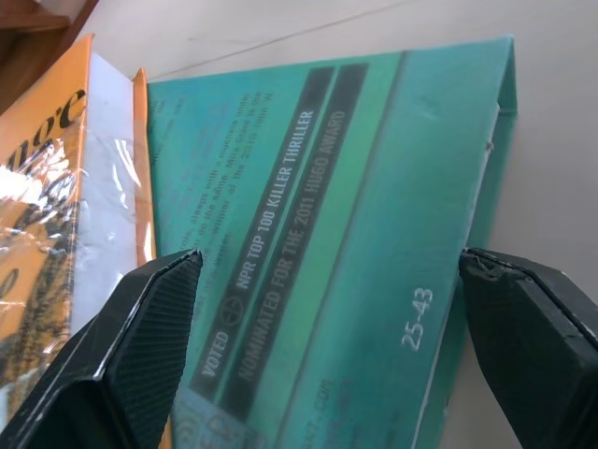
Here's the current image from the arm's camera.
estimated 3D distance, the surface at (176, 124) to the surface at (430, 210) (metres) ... 0.116
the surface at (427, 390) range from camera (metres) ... 0.081
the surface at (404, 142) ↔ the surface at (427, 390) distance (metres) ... 0.064
